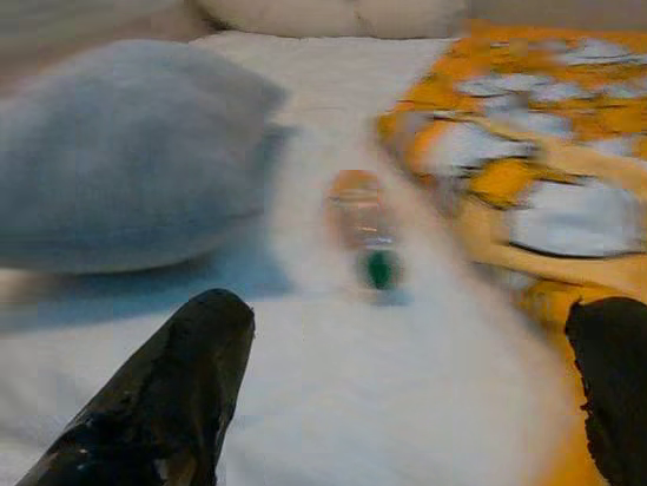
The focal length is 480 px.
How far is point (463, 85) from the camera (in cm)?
79.7
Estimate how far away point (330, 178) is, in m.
0.562
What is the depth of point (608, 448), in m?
0.087
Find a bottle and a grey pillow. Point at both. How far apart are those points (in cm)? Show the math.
Bottle: pixel (360, 215), depth ≈ 42.6 cm
Grey pillow: pixel (130, 146), depth ≈ 34.6 cm
Difference across the image ≈ 16.8 cm
Depth difference = 42.6 - 34.6 = 8.0 cm
Distance = sqrt(difference across the image^2 + depth difference^2) = sqrt(16.8^2 + 8.0^2) = 18.6 cm
